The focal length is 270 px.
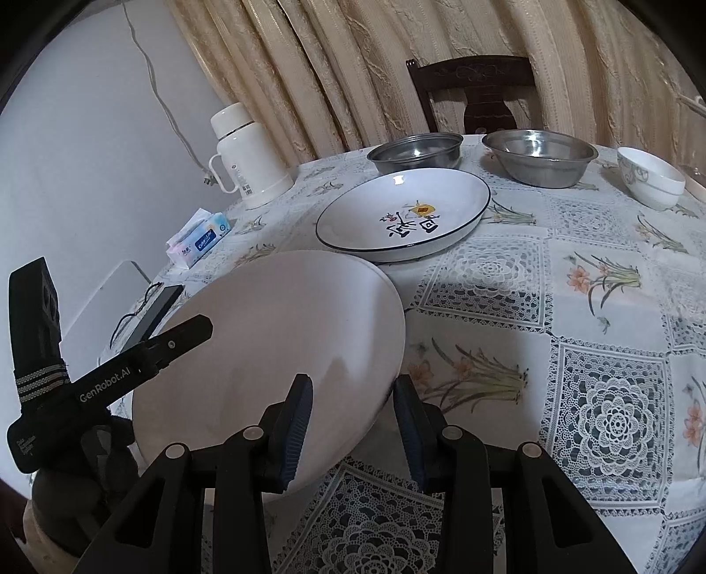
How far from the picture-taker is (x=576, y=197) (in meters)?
0.222

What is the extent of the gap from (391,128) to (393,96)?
0.385 feet

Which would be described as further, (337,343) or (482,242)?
(482,242)

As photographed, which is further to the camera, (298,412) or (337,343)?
(337,343)

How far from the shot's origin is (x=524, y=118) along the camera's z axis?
522 mm

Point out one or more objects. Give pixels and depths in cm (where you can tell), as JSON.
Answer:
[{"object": "white plate", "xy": [287, 318], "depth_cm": 20.1}, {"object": "small white bowl", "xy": [651, 181]}, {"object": "black-rimmed flower plate", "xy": [406, 212], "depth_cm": 28.9}]

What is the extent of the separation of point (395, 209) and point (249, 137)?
1.302ft

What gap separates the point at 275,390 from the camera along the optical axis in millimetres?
170

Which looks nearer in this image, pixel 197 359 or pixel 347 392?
pixel 347 392

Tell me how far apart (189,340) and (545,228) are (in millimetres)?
312

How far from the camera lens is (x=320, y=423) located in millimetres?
134

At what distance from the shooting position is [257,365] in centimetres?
19.1

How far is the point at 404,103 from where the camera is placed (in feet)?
2.163

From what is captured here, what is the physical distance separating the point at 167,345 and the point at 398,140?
432mm

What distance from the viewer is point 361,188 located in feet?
1.024

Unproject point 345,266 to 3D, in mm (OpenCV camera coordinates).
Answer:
(-7, -31, 187)

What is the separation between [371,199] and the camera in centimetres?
31.0

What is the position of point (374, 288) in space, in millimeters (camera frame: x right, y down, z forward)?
(12, -14, 168)
